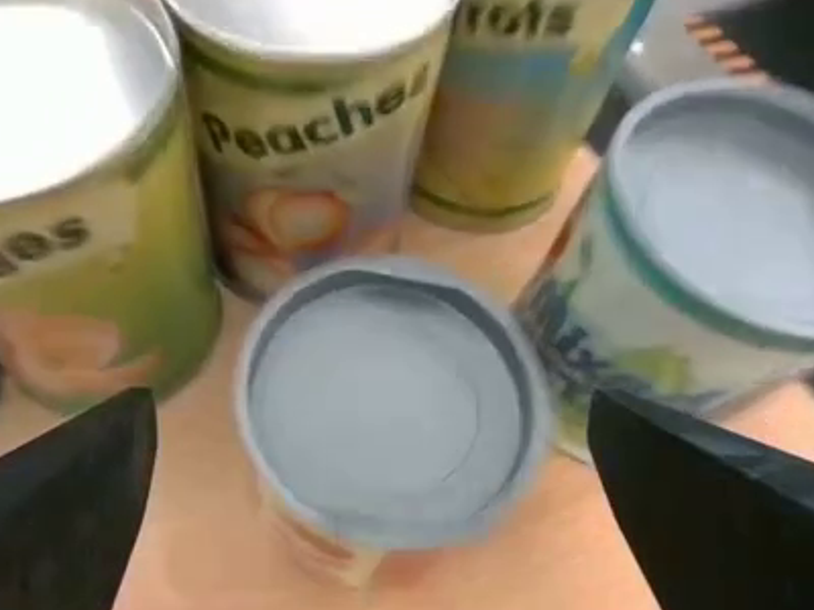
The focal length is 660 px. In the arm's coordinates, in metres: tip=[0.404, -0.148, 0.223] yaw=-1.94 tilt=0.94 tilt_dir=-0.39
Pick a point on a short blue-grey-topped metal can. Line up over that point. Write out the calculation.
Short blue-grey-topped metal can: at (387, 407)
Going straight down, the gripper lands at: (370, 461)
Gap right in the image ≈ 0.004 m
Gap up in the image ≈ 0.011 m
Image right, in the arm's axes = (cos(yaw), sin(yaw)) = (cos(-1.94), sin(-1.94)) = (-0.361, -0.933)
Image up, in the arm's axes = (-sin(yaw), cos(yaw)) = (0.933, -0.361)
Move = gap right · image right + gap up · image up = 0.004 · (-0.361, -0.933) + 0.011 · (0.933, -0.361) = (0.009, -0.008) m
Goal = tip + move = (0.404, -0.148) + (0.009, -0.008) = (0.413, -0.156) m
Distance to move = √(0.009² + (-0.008)²) = 0.012 m
Lined up before the move (within 0.02 m)? 0.012 < 0.02, so yes
